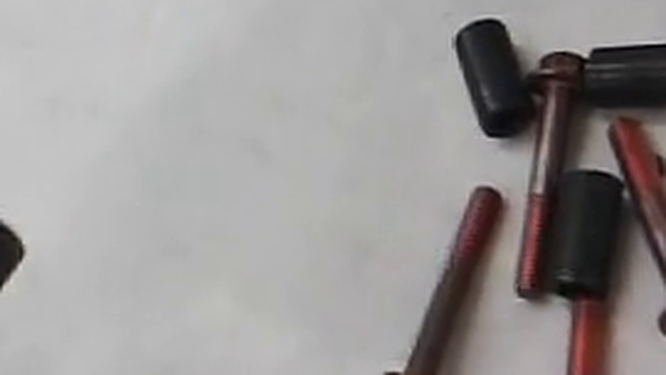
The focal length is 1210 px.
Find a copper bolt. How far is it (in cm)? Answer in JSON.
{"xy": [561, 72], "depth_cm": 34.9}
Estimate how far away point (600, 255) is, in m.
0.327
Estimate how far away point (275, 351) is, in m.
0.382
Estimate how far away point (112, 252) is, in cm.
42.7
